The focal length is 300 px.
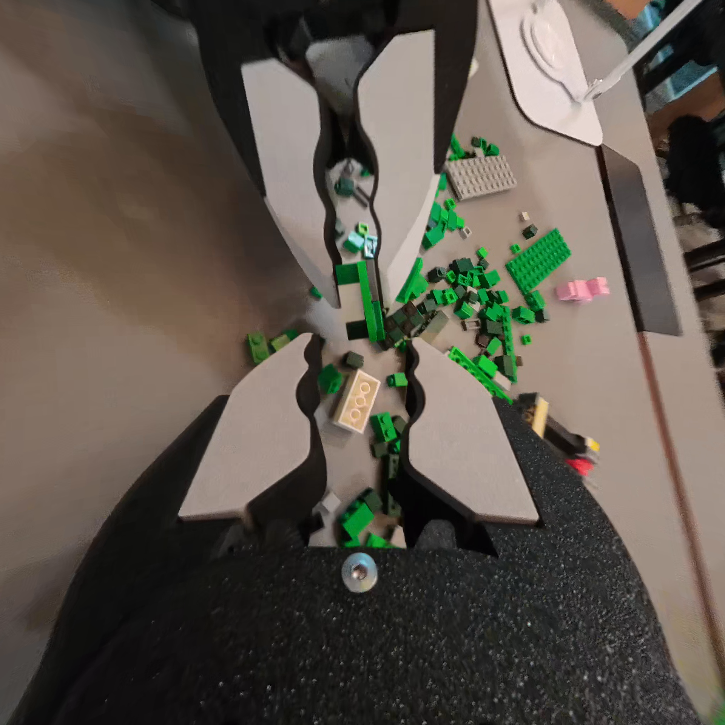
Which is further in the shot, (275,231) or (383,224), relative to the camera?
(275,231)

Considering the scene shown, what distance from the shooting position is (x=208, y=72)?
0.357 ft

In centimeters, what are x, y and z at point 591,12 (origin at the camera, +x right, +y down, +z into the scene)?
(35.4, -54.0, 47.0)

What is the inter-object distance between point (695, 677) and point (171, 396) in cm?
46.6

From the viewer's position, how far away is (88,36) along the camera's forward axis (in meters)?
0.157

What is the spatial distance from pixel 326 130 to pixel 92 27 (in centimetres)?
15.9

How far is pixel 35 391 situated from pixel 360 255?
17.5 cm

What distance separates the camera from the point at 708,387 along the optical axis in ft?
1.278

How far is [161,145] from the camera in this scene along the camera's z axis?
16.2cm

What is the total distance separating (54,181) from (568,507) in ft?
0.750

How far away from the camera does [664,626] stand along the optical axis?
0.840ft

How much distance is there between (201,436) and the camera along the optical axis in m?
0.078

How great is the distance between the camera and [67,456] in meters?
0.124

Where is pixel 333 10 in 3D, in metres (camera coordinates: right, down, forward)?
(-0.009, -0.116, 0.100)

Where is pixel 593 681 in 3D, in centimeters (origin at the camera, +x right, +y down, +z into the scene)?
(3.0, 4.1, 3.9)

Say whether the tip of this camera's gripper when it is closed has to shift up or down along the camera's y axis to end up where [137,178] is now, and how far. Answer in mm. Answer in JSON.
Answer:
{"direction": "up", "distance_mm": 84}

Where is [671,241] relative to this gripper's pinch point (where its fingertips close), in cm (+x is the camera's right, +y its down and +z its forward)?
(44.1, -16.3, 29.2)

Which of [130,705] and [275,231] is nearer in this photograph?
[130,705]

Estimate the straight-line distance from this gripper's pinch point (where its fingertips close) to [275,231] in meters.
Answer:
0.093

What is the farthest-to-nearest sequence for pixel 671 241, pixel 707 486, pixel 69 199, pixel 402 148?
pixel 671 241
pixel 707 486
pixel 69 199
pixel 402 148

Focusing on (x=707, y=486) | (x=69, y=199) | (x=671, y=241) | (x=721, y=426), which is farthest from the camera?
(x=671, y=241)

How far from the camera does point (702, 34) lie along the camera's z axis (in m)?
1.380

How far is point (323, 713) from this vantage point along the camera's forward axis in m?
0.037

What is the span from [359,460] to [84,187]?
0.632ft

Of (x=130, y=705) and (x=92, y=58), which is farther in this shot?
(x=92, y=58)

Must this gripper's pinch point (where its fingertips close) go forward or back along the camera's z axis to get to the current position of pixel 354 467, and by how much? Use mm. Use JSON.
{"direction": "forward", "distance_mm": 30}

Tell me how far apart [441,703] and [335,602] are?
0.056 ft
